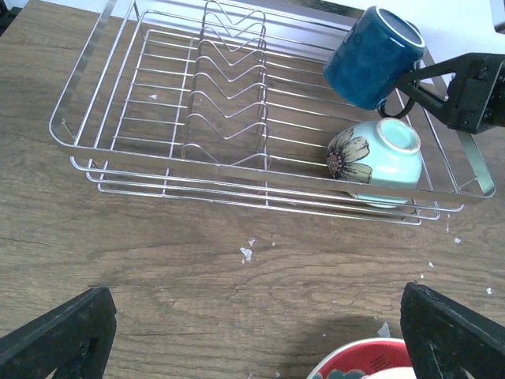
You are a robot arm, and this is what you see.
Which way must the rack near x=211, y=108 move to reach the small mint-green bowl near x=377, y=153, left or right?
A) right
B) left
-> A) right
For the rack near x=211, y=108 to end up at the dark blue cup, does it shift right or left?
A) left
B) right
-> B) right
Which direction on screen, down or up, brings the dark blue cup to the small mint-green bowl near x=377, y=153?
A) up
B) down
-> B) down
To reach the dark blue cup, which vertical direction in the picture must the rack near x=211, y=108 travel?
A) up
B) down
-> A) up
